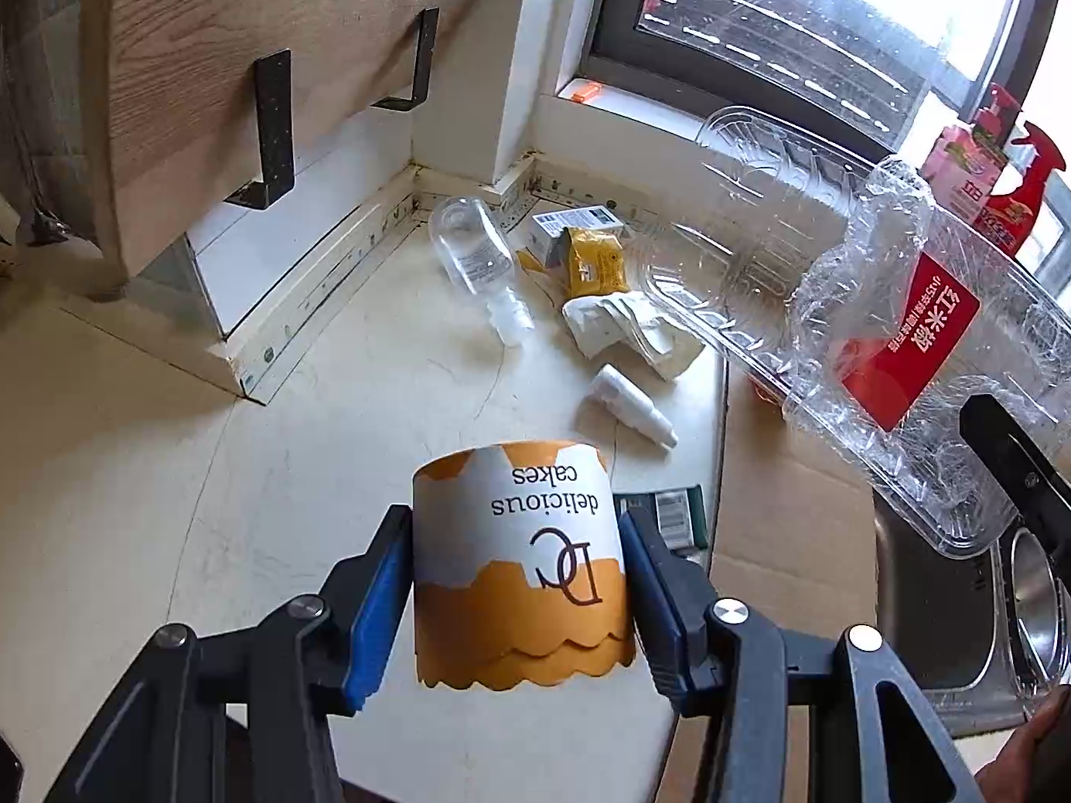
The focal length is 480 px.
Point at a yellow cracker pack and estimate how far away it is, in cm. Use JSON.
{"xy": [590, 260], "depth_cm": 36.7}
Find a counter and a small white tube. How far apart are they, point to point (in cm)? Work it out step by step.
Counter: pixel (126, 494), depth ≈ 23.3 cm
Small white tube: pixel (628, 405), depth ≈ 32.1 cm
Gap across the image ≈ 33.7 cm
Depth gap = 32.1 - 23.3 = 8.8 cm
Total distance = √(gap across the image² + depth gap²) = √(33.7² + 8.8²) = 34.8 cm
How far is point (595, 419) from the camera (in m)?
0.325
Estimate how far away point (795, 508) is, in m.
0.294
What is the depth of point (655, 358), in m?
0.334
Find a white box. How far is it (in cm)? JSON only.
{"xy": [572, 222], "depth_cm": 40.4}
